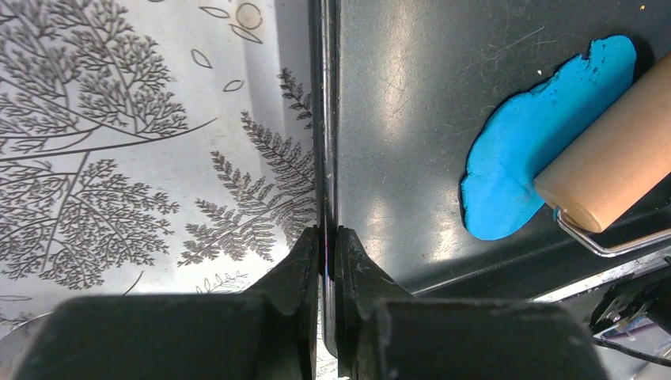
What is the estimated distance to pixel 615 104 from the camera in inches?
6.96

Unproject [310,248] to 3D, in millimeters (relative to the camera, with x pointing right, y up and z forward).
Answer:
(-9, -18, 111)

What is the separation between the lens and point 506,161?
18.2cm

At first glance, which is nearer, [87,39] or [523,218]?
[87,39]

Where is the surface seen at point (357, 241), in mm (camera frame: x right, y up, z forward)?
(7, -17, 123)

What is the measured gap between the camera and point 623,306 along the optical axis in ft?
1.226

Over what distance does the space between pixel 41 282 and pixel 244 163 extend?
0.282ft

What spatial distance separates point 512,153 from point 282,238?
0.128 metres

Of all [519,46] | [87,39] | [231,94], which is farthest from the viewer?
[519,46]

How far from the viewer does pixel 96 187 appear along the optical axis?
11.2 centimetres

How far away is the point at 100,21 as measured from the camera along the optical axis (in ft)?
0.295

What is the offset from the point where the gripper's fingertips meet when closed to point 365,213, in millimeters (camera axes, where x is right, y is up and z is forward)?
(16, 9, 17)

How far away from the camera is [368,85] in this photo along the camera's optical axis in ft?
0.422

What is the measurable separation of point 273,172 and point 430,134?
0.238 ft

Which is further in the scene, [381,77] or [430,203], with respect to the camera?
[430,203]

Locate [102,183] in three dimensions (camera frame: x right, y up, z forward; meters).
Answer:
(-0.078, 0.003, 0.112)

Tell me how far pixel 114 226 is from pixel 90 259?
0.056ft

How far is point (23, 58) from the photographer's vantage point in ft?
0.290

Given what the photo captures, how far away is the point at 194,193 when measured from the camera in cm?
12.7

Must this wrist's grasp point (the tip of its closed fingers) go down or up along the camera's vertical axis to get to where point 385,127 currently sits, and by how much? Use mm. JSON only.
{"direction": "up", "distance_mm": 46}

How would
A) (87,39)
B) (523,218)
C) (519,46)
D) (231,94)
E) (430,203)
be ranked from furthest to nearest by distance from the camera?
1. (523,218)
2. (430,203)
3. (519,46)
4. (231,94)
5. (87,39)

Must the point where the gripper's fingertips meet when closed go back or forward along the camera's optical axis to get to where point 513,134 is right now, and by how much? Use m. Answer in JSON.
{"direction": "forward", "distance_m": 0.023}

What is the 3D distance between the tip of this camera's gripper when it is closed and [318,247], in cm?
3.3

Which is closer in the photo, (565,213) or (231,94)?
(231,94)

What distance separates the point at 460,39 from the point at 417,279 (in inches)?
5.55

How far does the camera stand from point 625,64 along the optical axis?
0.174 meters

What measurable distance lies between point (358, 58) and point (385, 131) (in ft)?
0.110
